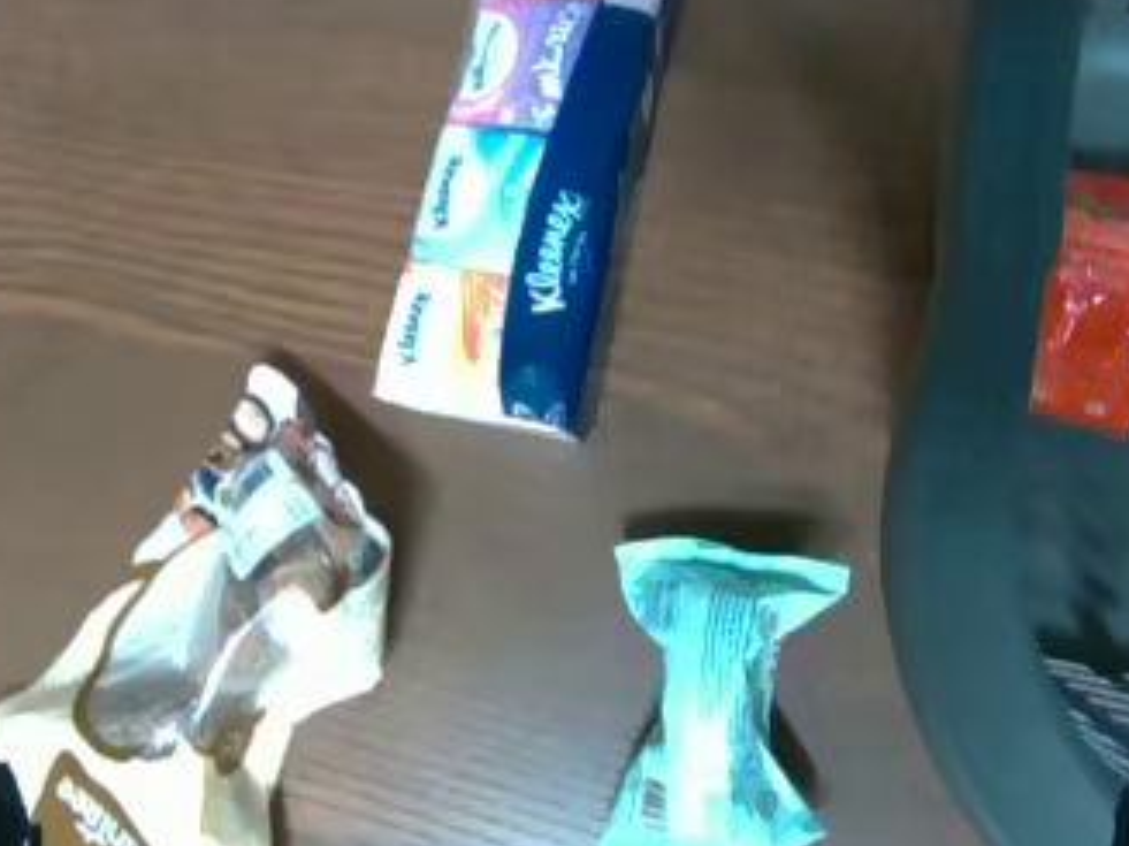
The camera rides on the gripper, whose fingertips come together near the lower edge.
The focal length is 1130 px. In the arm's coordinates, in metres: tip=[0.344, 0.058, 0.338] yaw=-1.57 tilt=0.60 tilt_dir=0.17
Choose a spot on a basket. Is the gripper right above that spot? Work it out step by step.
Basket: pixel (992, 502)
Spot straight below the gripper: (658, 644)
Gap right in the image ≈ 0.055 m
Gap up in the image ≈ 0.033 m
Image right, in the arm's axes = (cos(yaw), sin(yaw)) = (cos(-1.57), sin(-1.57)) = (0.001, -1.000)
Image up, in the arm's axes = (-sin(yaw), cos(yaw)) = (1.000, 0.001)
Move = gap right · image right + gap up · image up = 0.055 · (0.001, -1.000) + 0.033 · (1.000, 0.001) = (0.033, -0.055) m
Goal = tip + move = (0.344, 0.058) + (0.033, -0.055) = (0.377, 0.003) m
Length of the move = √(0.033² + (-0.055)²) = 0.064 m
Lined up (within 0.02 m)? 0.064 ≥ 0.02, so no
